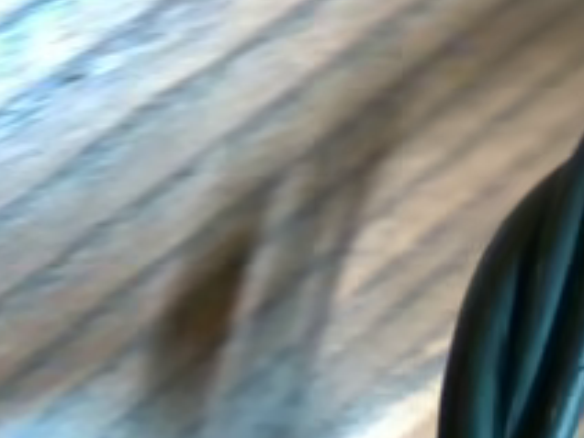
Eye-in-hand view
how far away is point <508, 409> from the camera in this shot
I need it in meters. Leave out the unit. 0.079
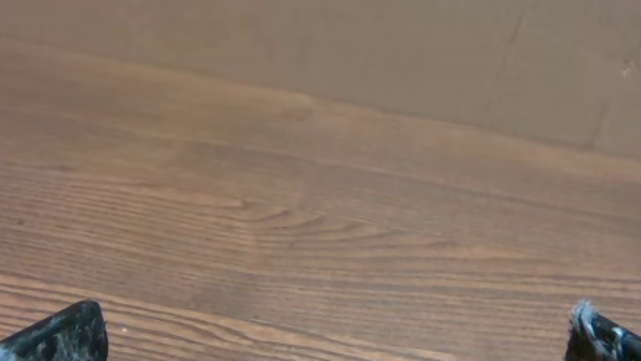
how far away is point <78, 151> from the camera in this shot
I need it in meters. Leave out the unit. 0.437
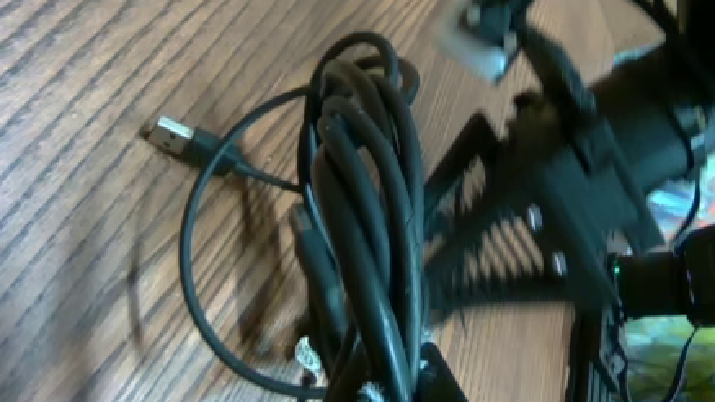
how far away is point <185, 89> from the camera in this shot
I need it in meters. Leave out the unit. 0.206
